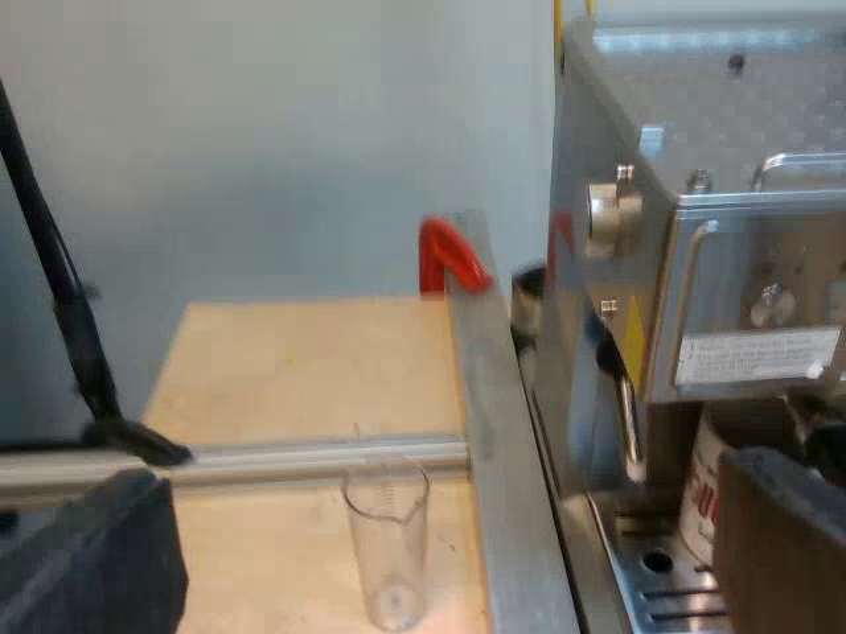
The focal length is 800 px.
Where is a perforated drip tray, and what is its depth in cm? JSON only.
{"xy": [670, 593], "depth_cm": 47.8}
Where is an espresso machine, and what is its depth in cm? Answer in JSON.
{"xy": [694, 293], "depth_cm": 32.8}
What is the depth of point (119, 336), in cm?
120.5
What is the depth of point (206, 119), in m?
1.019
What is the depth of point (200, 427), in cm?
68.1
